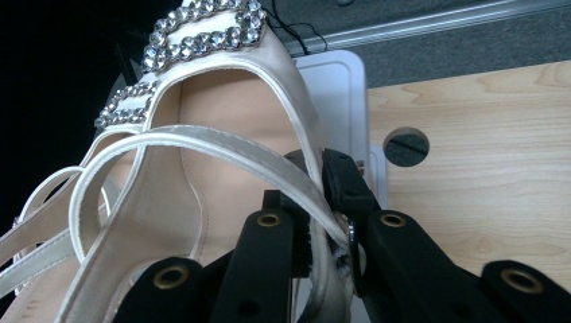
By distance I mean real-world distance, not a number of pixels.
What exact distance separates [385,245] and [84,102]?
5.133ft

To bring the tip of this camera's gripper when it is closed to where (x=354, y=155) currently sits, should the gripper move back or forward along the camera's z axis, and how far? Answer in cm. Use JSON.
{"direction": "forward", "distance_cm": 6.1}

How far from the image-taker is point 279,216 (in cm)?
7.8

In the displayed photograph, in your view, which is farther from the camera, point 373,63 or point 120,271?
point 373,63

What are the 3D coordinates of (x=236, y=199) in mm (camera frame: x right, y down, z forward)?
(-27, 22, 165)

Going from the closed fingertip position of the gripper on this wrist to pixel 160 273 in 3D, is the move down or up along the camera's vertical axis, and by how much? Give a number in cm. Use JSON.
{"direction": "down", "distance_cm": 1.7}

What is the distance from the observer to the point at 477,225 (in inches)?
11.13

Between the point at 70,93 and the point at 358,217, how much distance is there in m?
1.516

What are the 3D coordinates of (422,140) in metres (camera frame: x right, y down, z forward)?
(0.159, -0.024, 0.339)

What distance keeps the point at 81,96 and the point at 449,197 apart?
1.483 meters

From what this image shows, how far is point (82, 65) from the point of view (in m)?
1.241

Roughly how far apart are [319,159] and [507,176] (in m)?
0.278

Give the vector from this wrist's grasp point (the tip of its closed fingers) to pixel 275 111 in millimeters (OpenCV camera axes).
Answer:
(-14, -35, 52)

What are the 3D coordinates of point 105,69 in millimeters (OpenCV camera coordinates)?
(-826, -423, 1339)

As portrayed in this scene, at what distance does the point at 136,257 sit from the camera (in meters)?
0.113

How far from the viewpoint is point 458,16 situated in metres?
1.037

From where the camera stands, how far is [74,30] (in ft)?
3.756

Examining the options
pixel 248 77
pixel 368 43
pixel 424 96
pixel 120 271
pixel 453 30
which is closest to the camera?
pixel 120 271

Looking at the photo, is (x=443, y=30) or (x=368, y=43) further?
(x=368, y=43)

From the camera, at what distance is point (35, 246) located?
0.587 ft

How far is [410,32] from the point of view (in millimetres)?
1089

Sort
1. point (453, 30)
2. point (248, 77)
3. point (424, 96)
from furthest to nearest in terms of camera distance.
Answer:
1. point (453, 30)
2. point (424, 96)
3. point (248, 77)

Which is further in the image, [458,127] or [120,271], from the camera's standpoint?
[458,127]

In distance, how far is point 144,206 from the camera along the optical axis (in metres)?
0.126

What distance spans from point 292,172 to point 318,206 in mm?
13

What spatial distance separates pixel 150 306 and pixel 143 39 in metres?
1.595

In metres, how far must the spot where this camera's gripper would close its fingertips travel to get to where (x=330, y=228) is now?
0.037
